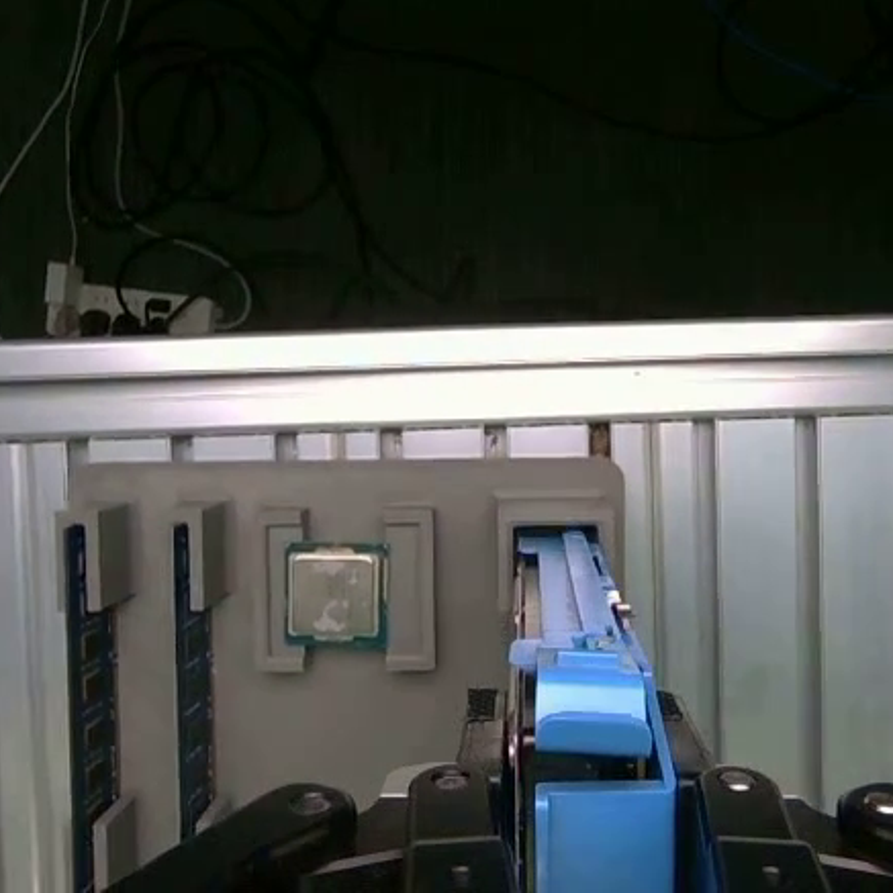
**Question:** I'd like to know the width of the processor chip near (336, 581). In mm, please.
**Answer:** I'd estimate 34 millimeters.

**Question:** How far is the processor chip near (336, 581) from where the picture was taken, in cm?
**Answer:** That's 28.9 centimeters.

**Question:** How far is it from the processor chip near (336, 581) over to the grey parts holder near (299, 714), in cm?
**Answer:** Looks like 5.7 centimeters.

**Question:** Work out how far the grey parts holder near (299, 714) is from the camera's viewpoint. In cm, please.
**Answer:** That's 30.2 centimeters.

